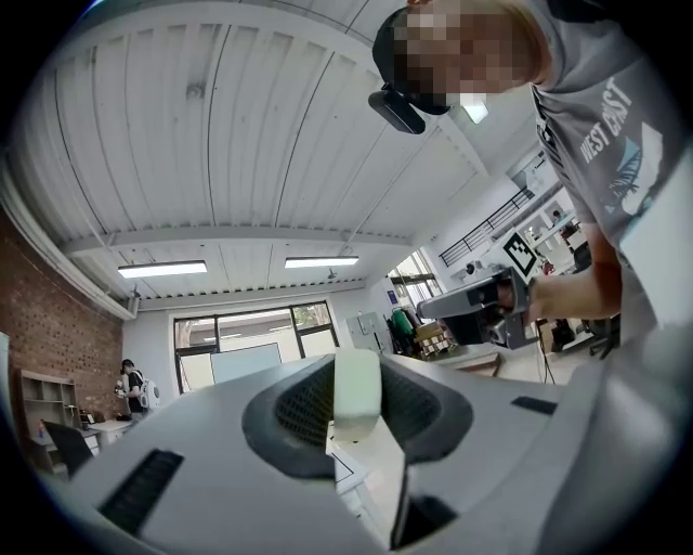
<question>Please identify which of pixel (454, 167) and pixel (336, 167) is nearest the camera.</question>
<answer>Pixel (336, 167) sits closer.</answer>
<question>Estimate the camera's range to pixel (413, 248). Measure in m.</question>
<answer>3.44 m from the camera.</answer>
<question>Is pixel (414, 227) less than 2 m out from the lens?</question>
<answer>No</answer>
